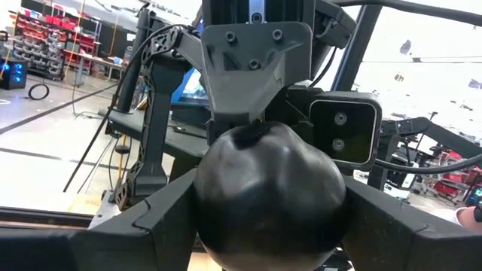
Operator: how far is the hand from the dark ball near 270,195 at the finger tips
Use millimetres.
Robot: 36
